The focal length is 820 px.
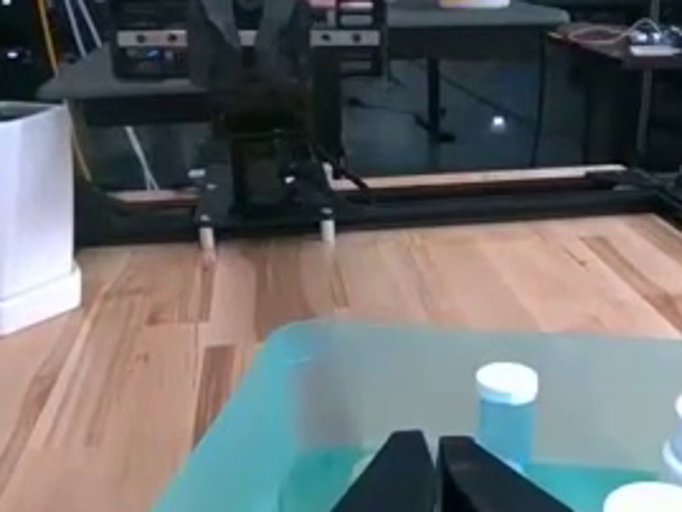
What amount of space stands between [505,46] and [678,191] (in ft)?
1.555

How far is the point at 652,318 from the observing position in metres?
0.550

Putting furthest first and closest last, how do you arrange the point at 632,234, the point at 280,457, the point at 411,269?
the point at 632,234 → the point at 411,269 → the point at 280,457

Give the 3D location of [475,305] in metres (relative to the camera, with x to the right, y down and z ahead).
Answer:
(0.094, 0.035, 0.578)

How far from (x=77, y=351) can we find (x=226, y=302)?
0.373ft

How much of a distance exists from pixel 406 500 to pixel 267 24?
0.477m

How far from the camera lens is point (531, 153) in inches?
124.62

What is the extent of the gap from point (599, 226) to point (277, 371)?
0.452 meters

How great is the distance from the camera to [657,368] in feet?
1.180

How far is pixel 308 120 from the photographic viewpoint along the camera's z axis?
2.413 ft

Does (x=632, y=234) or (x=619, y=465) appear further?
(x=632, y=234)

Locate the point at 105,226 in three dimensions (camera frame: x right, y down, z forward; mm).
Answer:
(-202, -24, 725)

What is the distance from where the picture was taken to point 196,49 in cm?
51.7

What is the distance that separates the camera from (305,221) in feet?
2.378

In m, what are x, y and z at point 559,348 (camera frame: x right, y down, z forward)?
(0.098, 0.042, 0.368)

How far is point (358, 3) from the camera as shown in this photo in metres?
0.565

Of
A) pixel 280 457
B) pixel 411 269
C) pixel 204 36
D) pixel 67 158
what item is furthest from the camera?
pixel 411 269

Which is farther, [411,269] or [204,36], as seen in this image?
[411,269]

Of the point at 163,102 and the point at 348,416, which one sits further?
the point at 163,102

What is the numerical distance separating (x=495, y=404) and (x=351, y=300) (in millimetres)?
262

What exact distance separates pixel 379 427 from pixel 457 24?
843mm

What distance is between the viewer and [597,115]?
9.486ft

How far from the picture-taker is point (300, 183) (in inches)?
29.54
